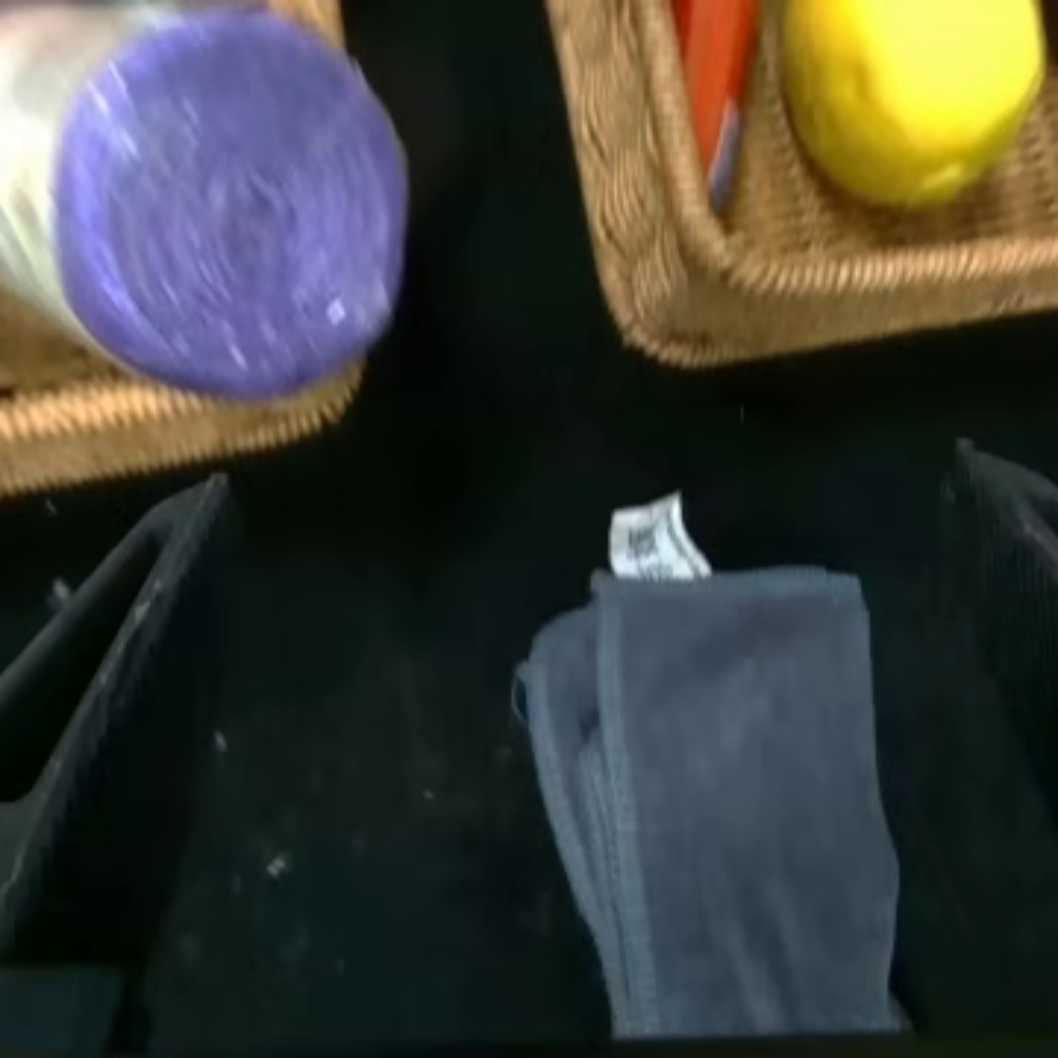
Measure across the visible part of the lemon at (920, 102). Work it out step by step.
Physical span ≈ 6.2 cm
Edges: (786, 102), (1030, 102)
Span in pixels = 1030 - 786 = 244 px
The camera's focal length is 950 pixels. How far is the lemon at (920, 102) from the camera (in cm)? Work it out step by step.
Distance = focal length · physical span / span in pixels = 950 · 6.2 / 244 = 24.1 cm
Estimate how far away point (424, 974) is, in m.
0.254
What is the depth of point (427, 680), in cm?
26.3
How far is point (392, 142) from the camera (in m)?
0.172
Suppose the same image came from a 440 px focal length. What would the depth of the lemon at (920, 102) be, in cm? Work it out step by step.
Distance = focal length · physical span / span in pixels = 440 · 6.2 / 244 = 11.2 cm
